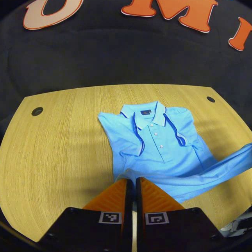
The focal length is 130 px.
more remote of the shirt at <157, 146> and the surface at <85, 63>: The surface at <85, 63>
farther one between the surface at <187, 71> and the surface at <115, 144>: The surface at <187, 71>
camera depth of the surface at <71, 188>: 254 millimeters
depth of the surface at <174, 134>: 390 millimeters
the surface at <210, 130> z distance from camera: 408 millimeters
